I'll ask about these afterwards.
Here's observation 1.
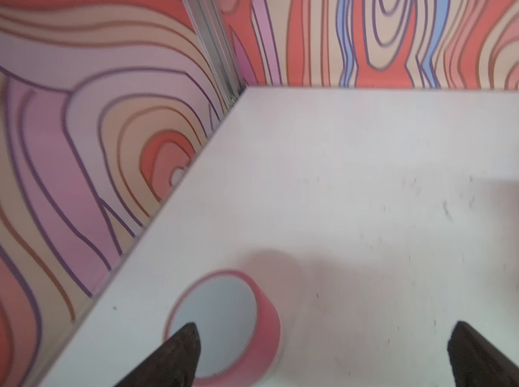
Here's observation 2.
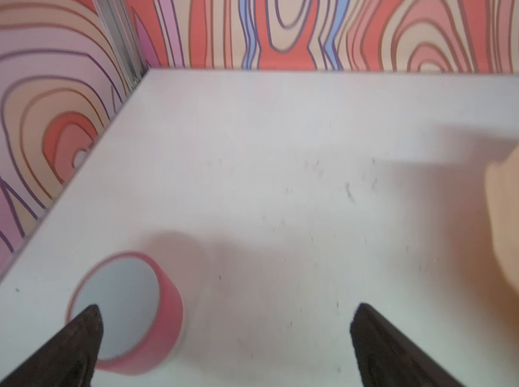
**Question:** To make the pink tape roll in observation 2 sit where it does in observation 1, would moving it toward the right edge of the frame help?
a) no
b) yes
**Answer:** b

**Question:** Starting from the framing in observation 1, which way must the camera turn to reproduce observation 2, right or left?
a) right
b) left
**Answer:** a

